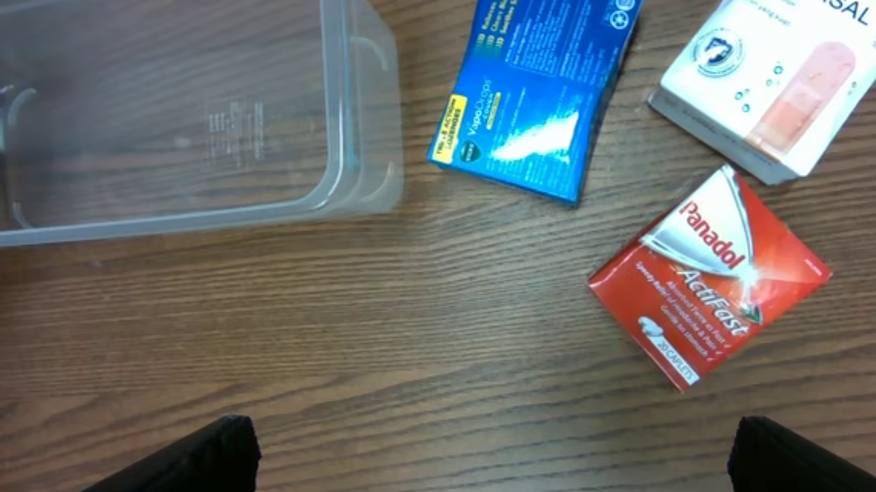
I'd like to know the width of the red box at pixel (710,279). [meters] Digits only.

0.086

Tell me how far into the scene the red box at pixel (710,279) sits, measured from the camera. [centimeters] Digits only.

23.5

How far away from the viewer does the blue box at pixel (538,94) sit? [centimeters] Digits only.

24.6

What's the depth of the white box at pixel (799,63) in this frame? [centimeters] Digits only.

21.5

